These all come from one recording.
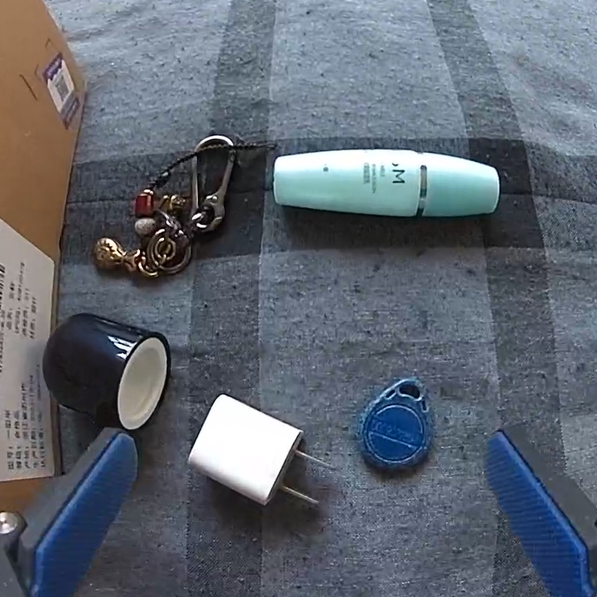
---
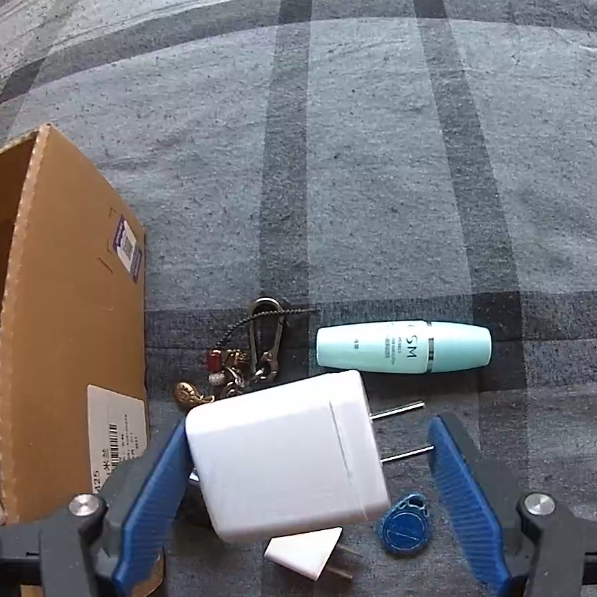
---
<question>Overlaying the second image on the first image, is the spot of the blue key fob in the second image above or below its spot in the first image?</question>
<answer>Below</answer>
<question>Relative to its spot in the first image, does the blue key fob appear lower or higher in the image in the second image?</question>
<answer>Lower</answer>
